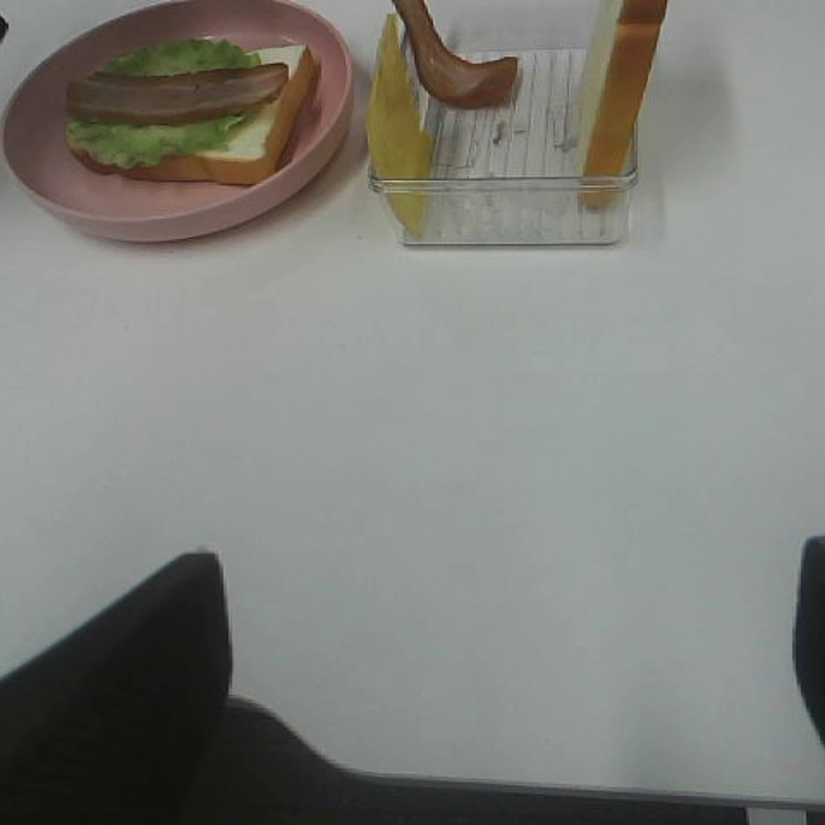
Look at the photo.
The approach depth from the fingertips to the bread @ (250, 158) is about 0.381 m.
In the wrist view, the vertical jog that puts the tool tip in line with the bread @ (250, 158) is 0.017 m up.
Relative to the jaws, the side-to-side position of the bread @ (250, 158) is 0.129 m left.
